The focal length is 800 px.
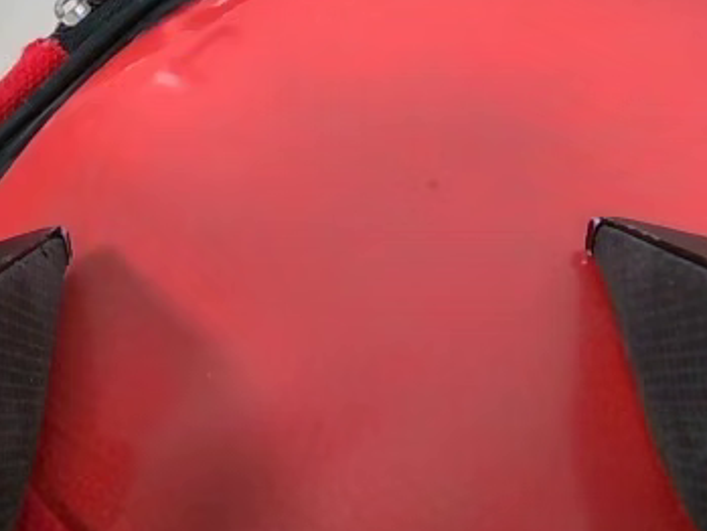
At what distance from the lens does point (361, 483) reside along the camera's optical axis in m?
0.094

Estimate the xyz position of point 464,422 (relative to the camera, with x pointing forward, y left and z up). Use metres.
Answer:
(0.099, -0.013, -0.018)

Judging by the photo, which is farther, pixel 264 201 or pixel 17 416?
pixel 264 201

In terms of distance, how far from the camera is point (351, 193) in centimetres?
11.3

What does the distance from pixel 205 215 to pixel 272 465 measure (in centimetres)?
3.6

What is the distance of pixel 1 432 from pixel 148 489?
21 millimetres

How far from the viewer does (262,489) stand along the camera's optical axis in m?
0.092

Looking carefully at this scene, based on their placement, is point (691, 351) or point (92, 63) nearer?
point (691, 351)

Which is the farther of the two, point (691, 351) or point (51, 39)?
point (51, 39)

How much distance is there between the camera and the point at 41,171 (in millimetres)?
113

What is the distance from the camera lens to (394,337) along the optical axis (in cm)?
10.3

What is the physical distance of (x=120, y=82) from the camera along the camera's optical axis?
12.1 centimetres

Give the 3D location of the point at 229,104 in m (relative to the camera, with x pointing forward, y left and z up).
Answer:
(0.121, 0.019, 0.025)

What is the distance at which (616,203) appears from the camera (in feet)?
0.366

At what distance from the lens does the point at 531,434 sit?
0.321 ft

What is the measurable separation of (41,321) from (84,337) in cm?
1.1

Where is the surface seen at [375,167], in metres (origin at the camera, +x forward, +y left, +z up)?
(0.116, -0.003, 0.014)

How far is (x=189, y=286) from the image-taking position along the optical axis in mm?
104

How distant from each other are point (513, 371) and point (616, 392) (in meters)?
0.012

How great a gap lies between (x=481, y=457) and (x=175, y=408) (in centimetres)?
3.6

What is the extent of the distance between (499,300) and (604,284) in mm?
13
